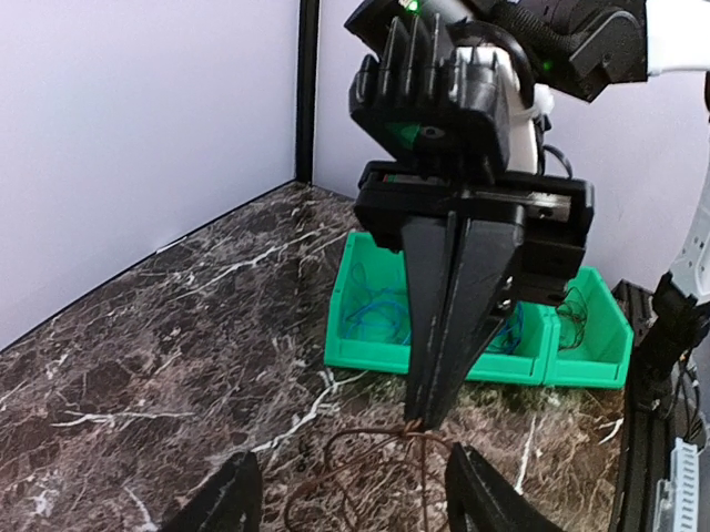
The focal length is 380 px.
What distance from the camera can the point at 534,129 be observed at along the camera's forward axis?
0.543 ft

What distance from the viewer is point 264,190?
80.0 centimetres

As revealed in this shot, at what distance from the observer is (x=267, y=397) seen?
1.231 ft

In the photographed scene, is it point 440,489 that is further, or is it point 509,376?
point 509,376

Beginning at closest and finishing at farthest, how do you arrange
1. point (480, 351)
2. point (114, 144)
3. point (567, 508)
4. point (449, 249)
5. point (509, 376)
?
point (449, 249) → point (480, 351) → point (567, 508) → point (509, 376) → point (114, 144)

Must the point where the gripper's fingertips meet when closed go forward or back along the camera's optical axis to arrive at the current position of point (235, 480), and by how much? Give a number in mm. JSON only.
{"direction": "back", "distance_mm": 18}

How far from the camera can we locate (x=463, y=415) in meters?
0.368

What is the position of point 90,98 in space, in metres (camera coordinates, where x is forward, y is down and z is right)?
(0.405, -0.233, -0.351)

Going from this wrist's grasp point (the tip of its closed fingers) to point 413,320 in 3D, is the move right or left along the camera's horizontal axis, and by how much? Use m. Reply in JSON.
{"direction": "right", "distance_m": 0.022}

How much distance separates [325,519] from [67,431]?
0.922 feet

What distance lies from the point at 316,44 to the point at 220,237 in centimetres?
45.6

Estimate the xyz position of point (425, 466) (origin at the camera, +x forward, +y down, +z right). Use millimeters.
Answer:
(319, 186, 75)

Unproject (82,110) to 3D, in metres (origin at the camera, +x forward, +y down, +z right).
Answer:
(0.403, -0.215, -0.360)

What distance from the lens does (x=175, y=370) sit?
0.391 m

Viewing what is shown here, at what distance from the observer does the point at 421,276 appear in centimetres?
13.9

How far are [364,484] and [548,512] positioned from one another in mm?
180

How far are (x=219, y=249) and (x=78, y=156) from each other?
26.7cm

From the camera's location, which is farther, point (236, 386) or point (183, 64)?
point (183, 64)

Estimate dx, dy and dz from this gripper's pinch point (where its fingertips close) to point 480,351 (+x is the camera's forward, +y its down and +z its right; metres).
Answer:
(0.064, -0.017, 0.057)

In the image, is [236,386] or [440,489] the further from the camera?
[236,386]

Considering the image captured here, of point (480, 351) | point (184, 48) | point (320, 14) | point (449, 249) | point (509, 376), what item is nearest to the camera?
point (449, 249)

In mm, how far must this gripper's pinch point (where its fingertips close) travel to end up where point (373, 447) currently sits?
271

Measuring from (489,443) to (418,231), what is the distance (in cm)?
29.8

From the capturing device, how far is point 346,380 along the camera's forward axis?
1.316 feet

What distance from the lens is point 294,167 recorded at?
859mm

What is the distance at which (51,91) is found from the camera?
352mm
